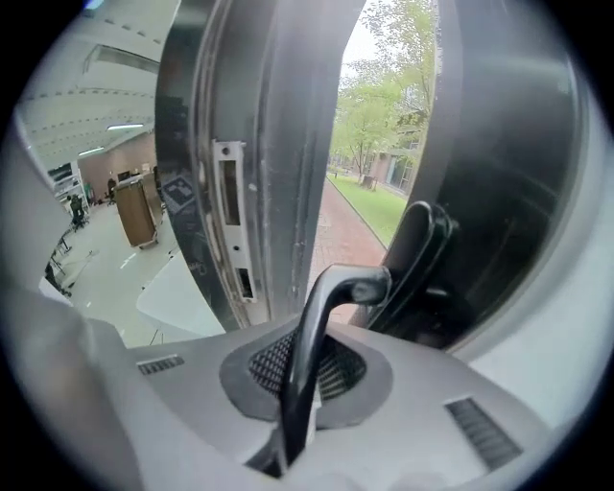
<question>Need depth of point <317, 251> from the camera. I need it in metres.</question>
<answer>I'd say 2.14 metres.</answer>
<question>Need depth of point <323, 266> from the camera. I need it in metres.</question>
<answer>I'd estimate 1.91 metres.</answer>
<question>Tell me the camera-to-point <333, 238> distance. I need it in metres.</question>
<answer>Roughly 2.50 metres from the viewpoint.</answer>
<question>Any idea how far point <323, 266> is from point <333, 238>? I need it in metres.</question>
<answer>Straight line: 0.75 metres.</answer>
